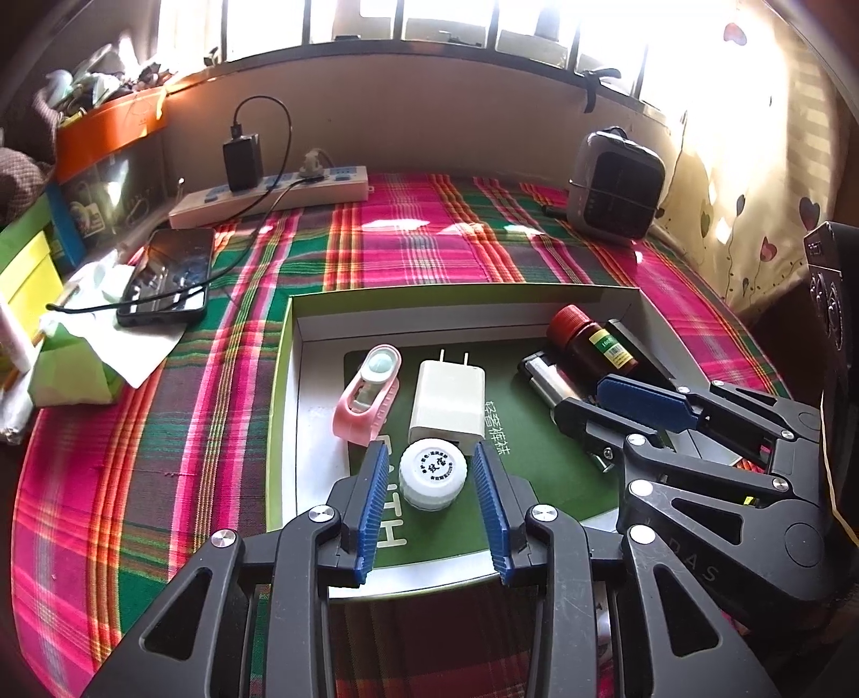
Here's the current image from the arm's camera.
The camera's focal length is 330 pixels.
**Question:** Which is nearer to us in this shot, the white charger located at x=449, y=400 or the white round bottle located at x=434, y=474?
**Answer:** white round bottle

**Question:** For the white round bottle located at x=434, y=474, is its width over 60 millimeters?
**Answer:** no

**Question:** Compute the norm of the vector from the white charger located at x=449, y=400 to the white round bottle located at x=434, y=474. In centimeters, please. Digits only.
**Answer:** 4

